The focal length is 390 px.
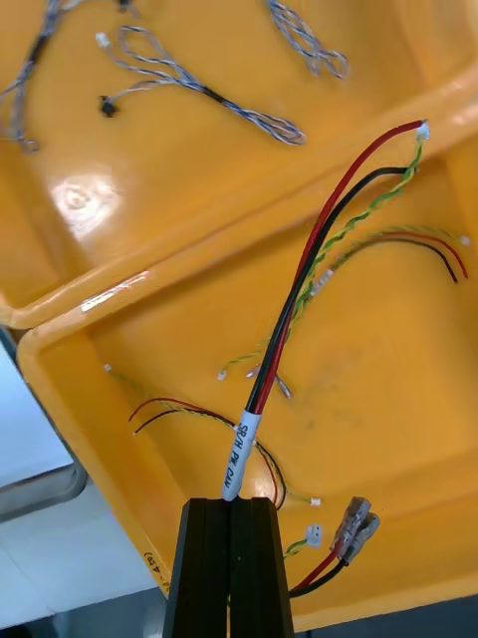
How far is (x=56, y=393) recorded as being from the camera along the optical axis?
281mm

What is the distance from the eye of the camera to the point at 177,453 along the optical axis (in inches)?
13.94

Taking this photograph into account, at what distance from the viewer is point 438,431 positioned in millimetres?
316

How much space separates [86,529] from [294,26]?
1.556 ft

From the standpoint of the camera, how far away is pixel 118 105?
0.282 m

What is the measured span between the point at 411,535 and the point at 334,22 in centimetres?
38.9

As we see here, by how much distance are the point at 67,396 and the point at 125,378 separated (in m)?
0.061

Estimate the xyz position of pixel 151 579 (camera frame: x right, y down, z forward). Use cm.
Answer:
(-8.3, 27.5, 41.0)

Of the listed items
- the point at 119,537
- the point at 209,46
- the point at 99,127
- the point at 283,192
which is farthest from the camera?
the point at 119,537

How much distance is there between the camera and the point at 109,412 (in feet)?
1.064

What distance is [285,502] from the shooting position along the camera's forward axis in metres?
0.352

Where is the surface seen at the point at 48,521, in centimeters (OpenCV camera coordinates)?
(-19.0, 21.1, 40.5)

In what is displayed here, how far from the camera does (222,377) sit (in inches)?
12.85

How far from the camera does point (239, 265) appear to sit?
30.2 cm

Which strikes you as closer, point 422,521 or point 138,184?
point 138,184

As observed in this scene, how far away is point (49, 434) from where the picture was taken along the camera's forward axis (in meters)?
0.368

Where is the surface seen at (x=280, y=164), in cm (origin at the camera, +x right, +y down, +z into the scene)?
(3.5, -10.9, 27.9)

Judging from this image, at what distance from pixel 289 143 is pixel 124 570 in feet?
1.441

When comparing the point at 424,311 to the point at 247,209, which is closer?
the point at 247,209

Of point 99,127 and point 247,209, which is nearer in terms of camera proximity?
point 247,209

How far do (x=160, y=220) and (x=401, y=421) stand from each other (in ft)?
0.819

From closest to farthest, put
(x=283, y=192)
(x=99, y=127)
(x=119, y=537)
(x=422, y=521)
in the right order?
1. (x=283, y=192)
2. (x=99, y=127)
3. (x=422, y=521)
4. (x=119, y=537)

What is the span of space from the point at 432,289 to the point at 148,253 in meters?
0.205
